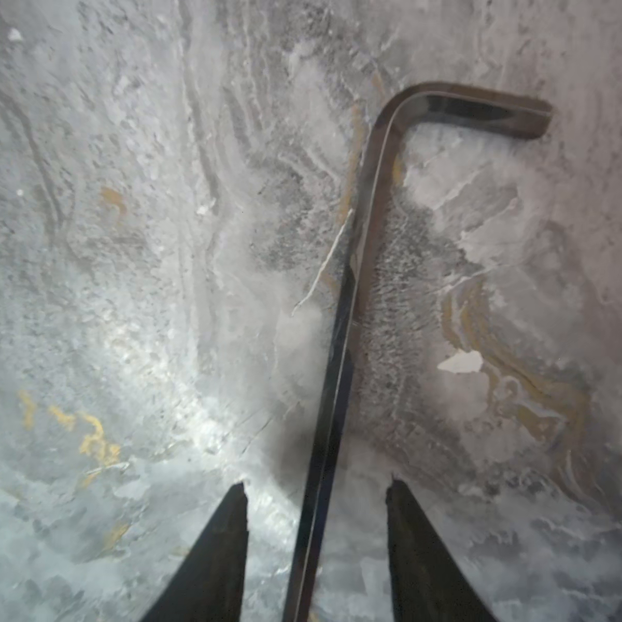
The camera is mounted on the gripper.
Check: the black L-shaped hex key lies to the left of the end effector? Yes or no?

no

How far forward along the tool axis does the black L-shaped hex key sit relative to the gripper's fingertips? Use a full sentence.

Projected onto the approach axis, the distance from the fingertips to the black L-shaped hex key comes to 4.9 centimeters.

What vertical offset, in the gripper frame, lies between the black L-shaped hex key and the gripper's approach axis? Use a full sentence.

In end-effector coordinates, the vertical delta from the gripper's pointing axis to the black L-shaped hex key is 9.1 centimeters up.

